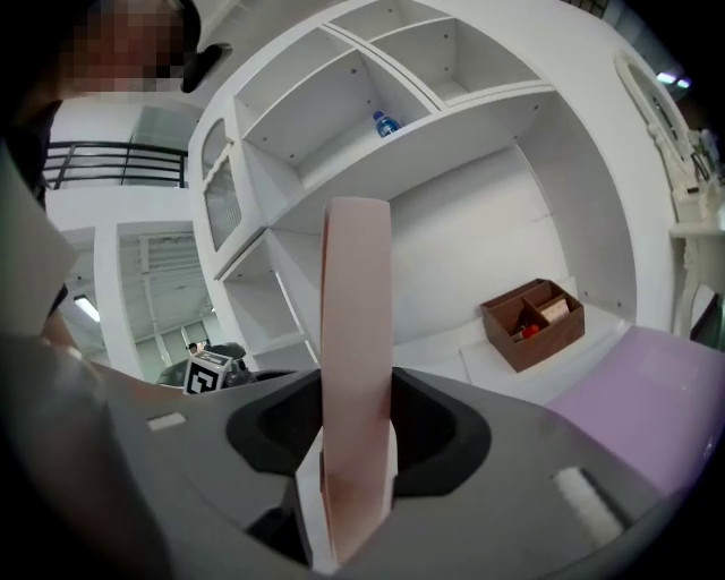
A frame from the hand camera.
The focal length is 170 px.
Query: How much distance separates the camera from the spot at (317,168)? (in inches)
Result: 21.0 in
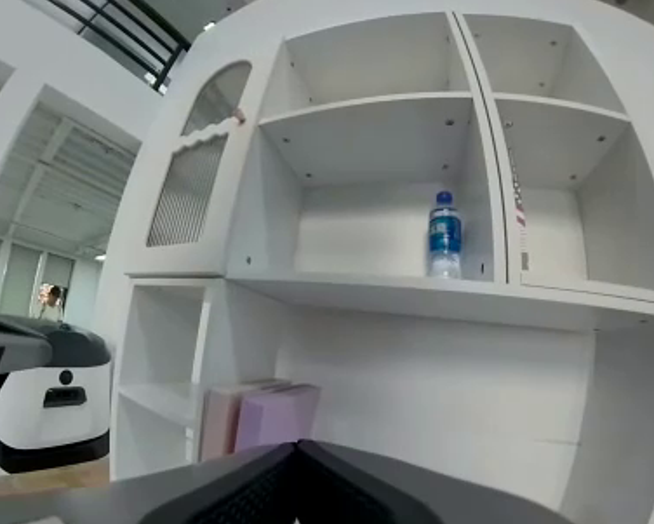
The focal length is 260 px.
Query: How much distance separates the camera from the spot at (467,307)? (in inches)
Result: 14.8 in
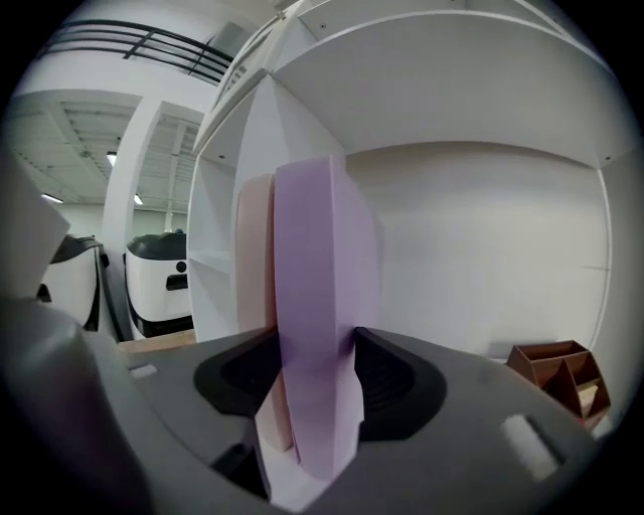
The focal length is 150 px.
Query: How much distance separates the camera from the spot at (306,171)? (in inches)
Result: 3.2 in
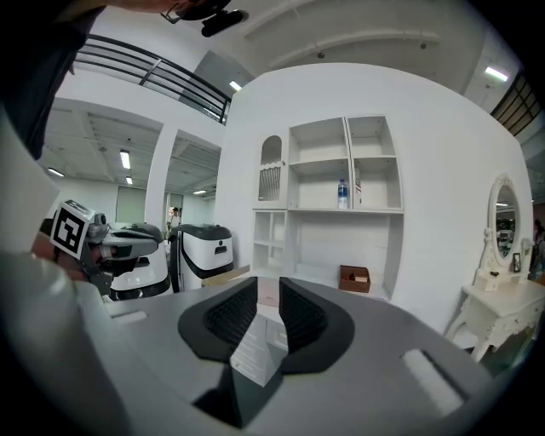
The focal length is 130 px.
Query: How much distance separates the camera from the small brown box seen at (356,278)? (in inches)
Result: 26.7 in
